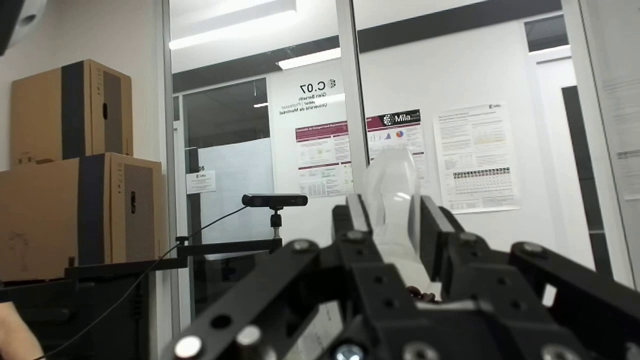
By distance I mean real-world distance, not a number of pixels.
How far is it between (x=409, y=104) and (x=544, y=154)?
1007 millimetres

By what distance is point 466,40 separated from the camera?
9.045ft

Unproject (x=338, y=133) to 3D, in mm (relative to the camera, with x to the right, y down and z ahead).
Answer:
(154, -370, 2875)

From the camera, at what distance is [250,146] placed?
3159 mm

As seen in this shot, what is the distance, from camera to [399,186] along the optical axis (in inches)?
6.55

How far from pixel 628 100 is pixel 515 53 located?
5.281 ft

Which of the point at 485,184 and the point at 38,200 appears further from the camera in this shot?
the point at 485,184

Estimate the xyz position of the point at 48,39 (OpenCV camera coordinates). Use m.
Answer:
(-1.898, -0.992, 2.579)

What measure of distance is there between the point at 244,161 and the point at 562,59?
99.27 inches

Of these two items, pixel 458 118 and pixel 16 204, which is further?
pixel 458 118

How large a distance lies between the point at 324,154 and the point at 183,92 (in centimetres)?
136.0

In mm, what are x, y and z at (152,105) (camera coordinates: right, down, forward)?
(-1022, -461, 2264)

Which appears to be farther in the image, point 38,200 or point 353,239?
point 38,200

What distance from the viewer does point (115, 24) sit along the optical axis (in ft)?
7.91

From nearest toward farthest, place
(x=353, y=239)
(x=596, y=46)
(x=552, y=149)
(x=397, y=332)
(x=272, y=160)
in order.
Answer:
1. (x=397, y=332)
2. (x=353, y=239)
3. (x=596, y=46)
4. (x=552, y=149)
5. (x=272, y=160)

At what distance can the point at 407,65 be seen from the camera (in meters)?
2.87

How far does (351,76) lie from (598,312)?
1.79 metres

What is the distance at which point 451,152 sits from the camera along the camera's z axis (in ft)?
9.06

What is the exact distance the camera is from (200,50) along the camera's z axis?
118.42 inches

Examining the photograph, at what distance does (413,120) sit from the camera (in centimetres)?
284.8

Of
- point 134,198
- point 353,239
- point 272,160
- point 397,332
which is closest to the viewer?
point 397,332

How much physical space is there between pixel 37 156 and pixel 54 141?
15.8 cm

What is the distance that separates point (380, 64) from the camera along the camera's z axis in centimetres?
293.4
